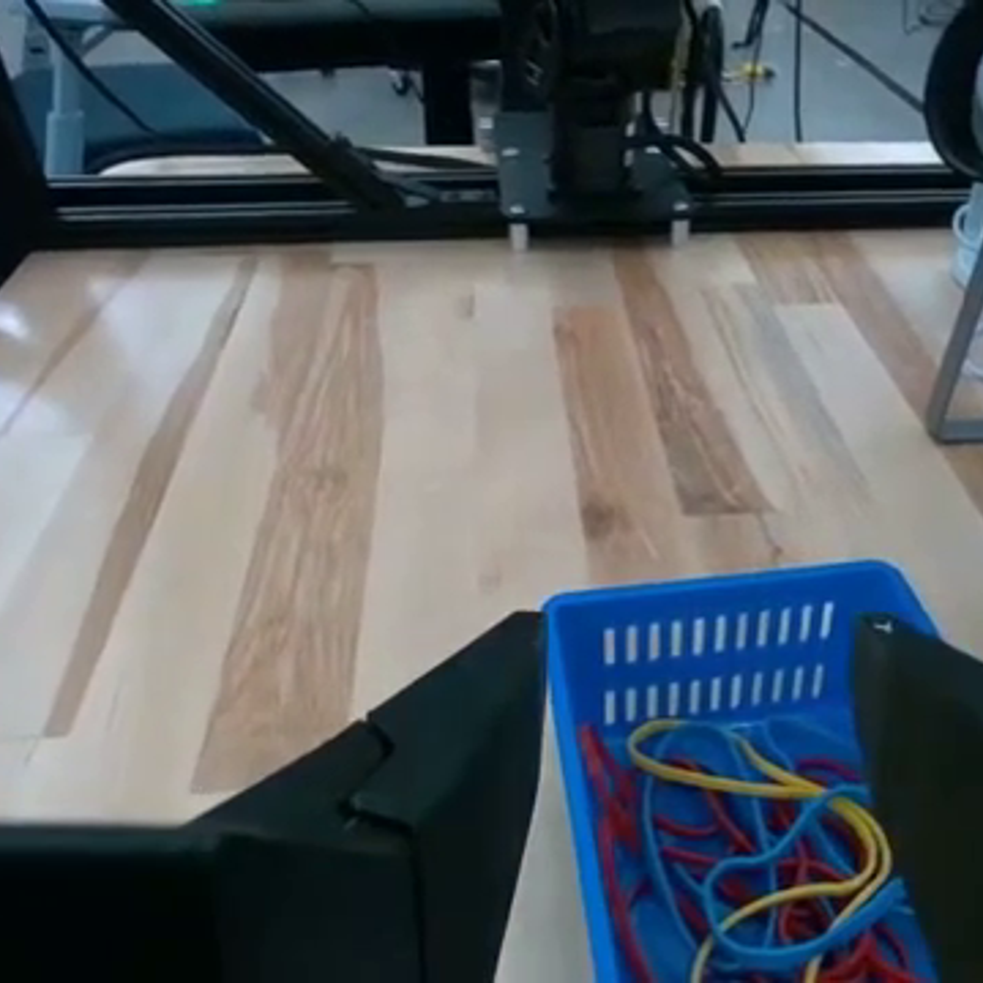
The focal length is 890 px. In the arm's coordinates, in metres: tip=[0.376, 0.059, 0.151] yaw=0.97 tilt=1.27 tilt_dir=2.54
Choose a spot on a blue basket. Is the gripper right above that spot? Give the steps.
Blue basket: pixel (752, 714)
Spot straight below the gripper: below the image
Offset right in the image ≈ 0.038 m
Offset up in the image ≈ 0.114 m
Image right, in the arm's axes = (cos(yaw), sin(yaw)) = (cos(0.97), sin(0.97)) = (0.565, 0.825)
Image up, in the arm's axes = (-sin(yaw), cos(yaw)) = (-0.825, 0.565)
Move = offset right × image right + offset up × image up = 0.038 × (0.565, 0.825) + 0.114 × (-0.825, 0.565) = (-0.073, 0.096) m
Target = tip + move = (0.376, 0.059) + (-0.073, 0.096) = (0.303, 0.155) m
Length of the move = √((-0.073)² + 0.096²) = 0.121 m
Lined up (within 0.02 m)? 0.121 ≥ 0.02, so no
